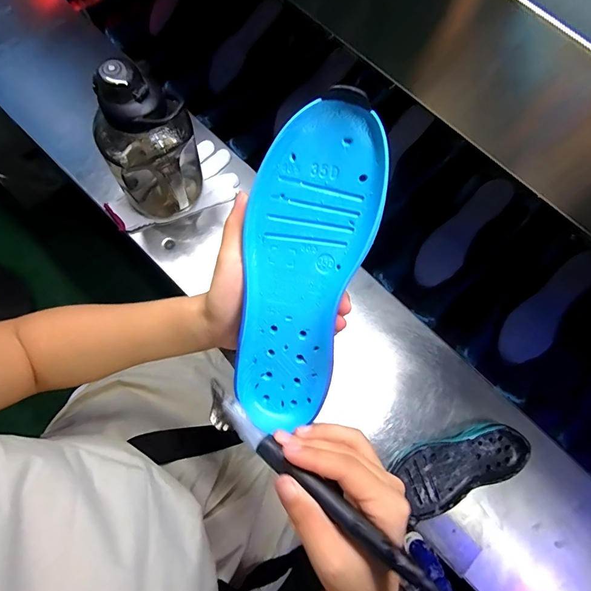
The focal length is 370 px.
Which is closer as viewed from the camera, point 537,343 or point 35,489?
point 35,489

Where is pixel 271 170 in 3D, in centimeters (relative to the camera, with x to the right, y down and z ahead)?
(-1.6, -8.6, 24.9)

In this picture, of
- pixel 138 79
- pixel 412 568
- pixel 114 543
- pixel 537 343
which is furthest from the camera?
pixel 537 343

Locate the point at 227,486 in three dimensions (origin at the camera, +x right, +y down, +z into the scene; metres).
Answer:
(-0.076, 0.212, 0.405)

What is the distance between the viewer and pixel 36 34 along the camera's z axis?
2.282 ft

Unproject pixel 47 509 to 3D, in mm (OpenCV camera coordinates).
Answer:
(-142, 122, 206)

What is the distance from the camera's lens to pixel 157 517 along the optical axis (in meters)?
0.257

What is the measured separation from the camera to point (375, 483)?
0.703 feet

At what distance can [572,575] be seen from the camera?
516mm

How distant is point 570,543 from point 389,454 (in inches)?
11.12

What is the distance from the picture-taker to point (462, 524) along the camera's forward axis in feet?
1.696

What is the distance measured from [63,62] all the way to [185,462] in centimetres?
79.3

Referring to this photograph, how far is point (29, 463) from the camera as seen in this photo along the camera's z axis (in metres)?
0.218

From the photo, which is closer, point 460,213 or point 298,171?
point 298,171

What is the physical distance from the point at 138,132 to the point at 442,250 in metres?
0.516

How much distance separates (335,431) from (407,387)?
349 mm

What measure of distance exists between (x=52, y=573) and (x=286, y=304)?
0.665 ft

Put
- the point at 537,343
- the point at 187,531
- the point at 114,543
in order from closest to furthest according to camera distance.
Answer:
the point at 114,543 → the point at 187,531 → the point at 537,343

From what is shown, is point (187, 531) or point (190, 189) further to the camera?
point (190, 189)

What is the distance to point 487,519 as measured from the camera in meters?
0.522

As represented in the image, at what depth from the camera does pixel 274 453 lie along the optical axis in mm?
234

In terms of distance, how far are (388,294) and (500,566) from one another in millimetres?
407

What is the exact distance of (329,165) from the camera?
0.246 m
